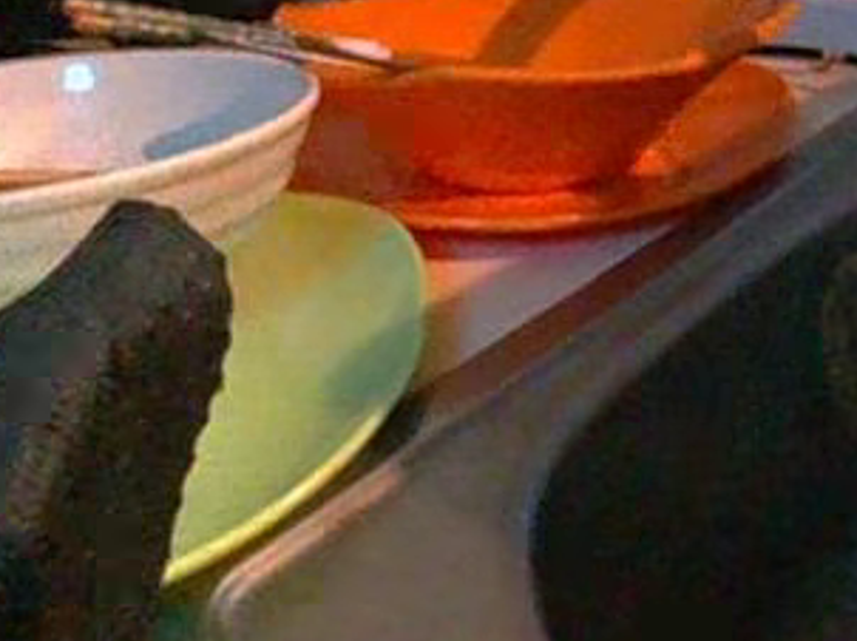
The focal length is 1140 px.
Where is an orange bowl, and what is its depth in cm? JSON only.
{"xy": [577, 24], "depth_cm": 48.1}
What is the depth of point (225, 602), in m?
0.211
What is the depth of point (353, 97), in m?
0.366
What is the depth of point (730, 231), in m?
0.369
